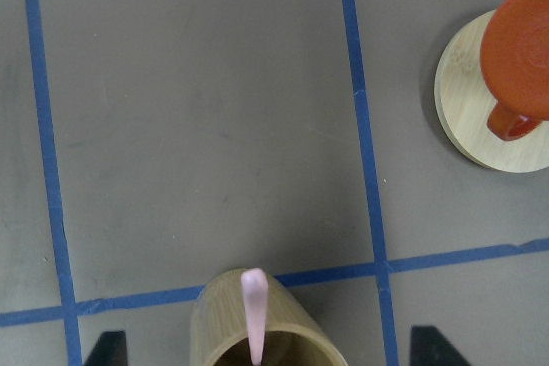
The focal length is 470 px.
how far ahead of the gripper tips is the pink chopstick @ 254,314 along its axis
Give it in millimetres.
about 8 millimetres
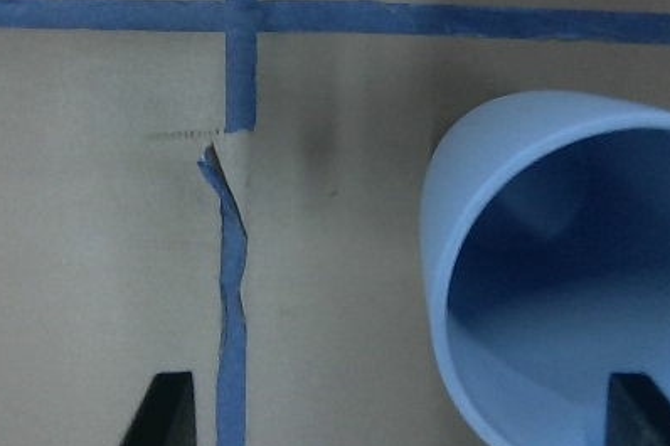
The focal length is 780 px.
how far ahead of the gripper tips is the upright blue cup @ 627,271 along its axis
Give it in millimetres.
about 68 millimetres
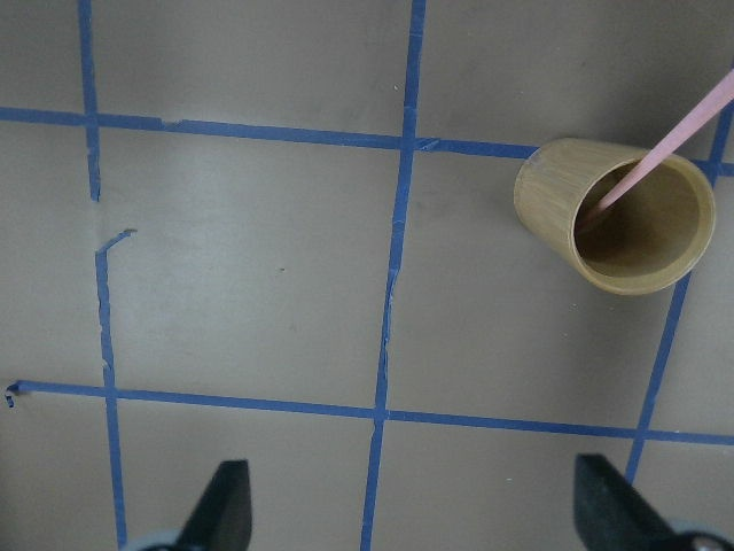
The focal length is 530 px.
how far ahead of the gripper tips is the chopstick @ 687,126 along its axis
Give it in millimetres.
about 98 millimetres
